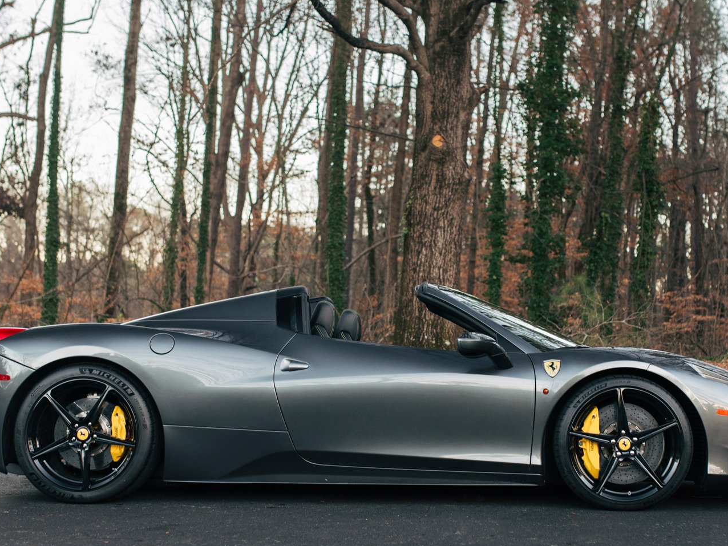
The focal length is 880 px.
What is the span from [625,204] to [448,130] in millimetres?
18566

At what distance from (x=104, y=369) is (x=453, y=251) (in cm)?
546

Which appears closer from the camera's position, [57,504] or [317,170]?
[57,504]

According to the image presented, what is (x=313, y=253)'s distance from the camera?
31140mm

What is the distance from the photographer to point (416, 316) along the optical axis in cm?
908

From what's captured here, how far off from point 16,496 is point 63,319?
21.3 meters

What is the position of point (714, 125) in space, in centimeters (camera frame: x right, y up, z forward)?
(1305, 551, 3214)

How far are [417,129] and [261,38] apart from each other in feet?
46.4

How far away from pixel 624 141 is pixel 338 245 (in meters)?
8.71

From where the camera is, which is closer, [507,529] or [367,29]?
[507,529]

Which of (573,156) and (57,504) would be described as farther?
(573,156)

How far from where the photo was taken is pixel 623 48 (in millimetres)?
23543

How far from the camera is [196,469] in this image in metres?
4.51

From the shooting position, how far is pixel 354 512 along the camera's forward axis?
4.32 m

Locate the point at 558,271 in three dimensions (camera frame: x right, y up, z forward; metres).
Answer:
(4.76, 0.03, 21.18)

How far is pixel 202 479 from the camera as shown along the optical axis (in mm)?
4535

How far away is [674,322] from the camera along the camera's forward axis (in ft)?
80.7

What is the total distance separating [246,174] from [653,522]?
24.3 m

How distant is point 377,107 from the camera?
28899 mm

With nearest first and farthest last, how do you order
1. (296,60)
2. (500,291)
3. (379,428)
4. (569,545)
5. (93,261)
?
(569,545), (379,428), (500,291), (296,60), (93,261)

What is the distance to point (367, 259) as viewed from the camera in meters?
35.5

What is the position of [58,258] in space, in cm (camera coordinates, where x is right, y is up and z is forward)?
(-1028, 49, 3018)

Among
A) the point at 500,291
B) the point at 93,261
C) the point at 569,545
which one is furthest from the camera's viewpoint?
the point at 93,261
